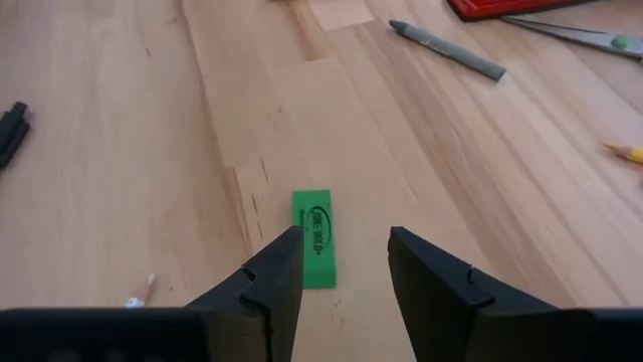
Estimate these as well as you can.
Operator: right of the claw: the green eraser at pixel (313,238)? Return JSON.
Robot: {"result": false}
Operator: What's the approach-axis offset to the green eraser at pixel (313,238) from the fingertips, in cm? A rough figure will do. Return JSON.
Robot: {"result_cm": 4}
